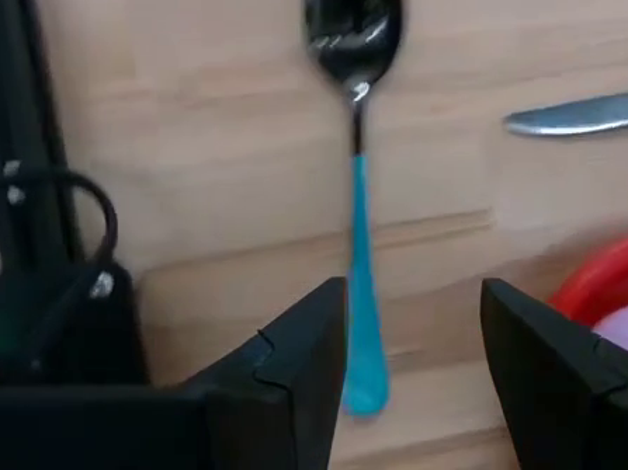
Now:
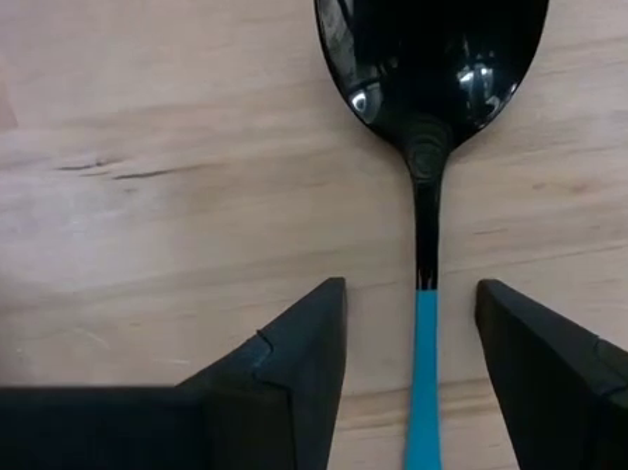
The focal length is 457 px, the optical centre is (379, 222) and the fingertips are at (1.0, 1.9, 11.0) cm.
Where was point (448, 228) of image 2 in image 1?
[372, 130]
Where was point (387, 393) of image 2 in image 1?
[334, 235]
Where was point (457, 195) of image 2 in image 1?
[376, 113]
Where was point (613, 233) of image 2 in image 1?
[455, 134]
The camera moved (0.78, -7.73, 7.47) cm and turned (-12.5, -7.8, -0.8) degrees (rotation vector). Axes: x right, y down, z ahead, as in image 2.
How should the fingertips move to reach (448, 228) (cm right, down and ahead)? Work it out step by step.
Match in image 1: (372, 130)
Lens distortion: small
With the camera's turn undone = (372, 130) rotated by (12.5, 7.8, 0.8) degrees = (439, 19)
Disparity in y = 19 - 228 = -209 px
Pixels from centre = 19 - 222 = -203 px
Depth = (focal length · move down - pixels from centre · move ahead) / disparity = (457 · (-7.73) - (-203) · 7.47) / (-209) = (-3532.61 - (-1516.41)) / (-209) = -2016.2 / (-209) = 9.6 cm
Right of the camera = (x - centre x) · depth / focal length = (448 - 379) · 9.6 / 457 = 1.4 cm
Down from the camera = (y - centre y) · depth / focal length = (228 - 222) · 9.6 / 457 = 0.1 cm
Offset = (right, down, depth) - fingertips = (1.4, 0.1, 9.6) - (1.0, 1.9, 11.0) = (0.4, -1.8, -1.4) cm
If I closed now, would that point be between the fingertips? no
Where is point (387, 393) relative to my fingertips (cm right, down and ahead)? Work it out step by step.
Match in image 1: (334, 235)
Lens distortion: small
With the camera's turn undone = (334, 235) rotated by (12.5, 7.8, 0.8) degrees = (397, 134)
Disparity in y = 134 - 393 = -259 px
Pixels from centre = 134 - 222 = -88 px
Depth = (focal length · move down - pixels from centre · move ahead) / disparity = (457 · (-7.73) - (-88) · 7.47) / (-259) = (-3532.61 - (-657.36)) / (-259) = -2875.25 / (-259) = 11.1 cm
Right of the camera = (x - centre x) · depth / focal length = (387 - 379) · 11.1 / 457 = 0.2 cm
Down from the camera = (y - centre y) · depth / focal length = (393 - 222) · 11.1 / 457 = 4.2 cm
Offset = (right, down, depth) - fingertips = (0.2, 4.2, 11.1) - (1.0, 1.9, 11.0) = (-0.8, 2.3, 0.1) cm
If I closed now, would that point be between the fingertips? no
